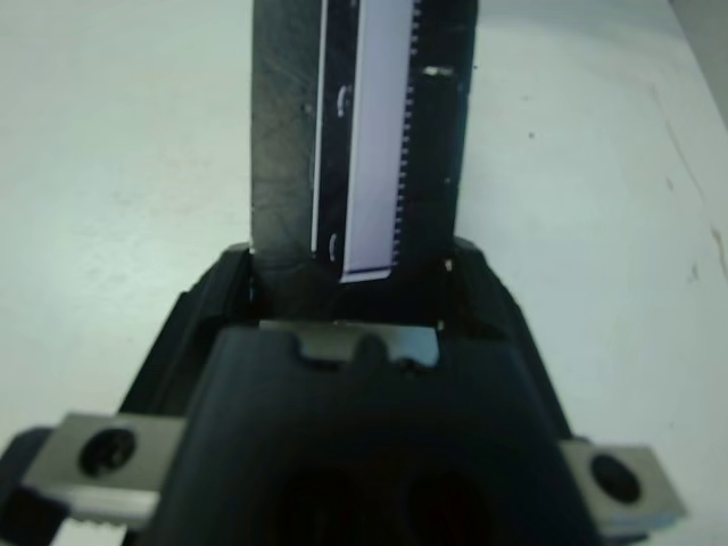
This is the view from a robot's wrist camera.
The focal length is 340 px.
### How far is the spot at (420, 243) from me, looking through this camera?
around 9.6 cm

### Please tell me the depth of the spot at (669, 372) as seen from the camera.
around 13.1 cm

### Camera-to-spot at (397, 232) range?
around 9.5 cm

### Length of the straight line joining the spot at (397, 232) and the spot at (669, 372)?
around 13.0 cm

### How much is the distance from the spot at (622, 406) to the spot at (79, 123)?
around 24.2 cm

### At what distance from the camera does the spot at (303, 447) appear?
around 4.3 cm

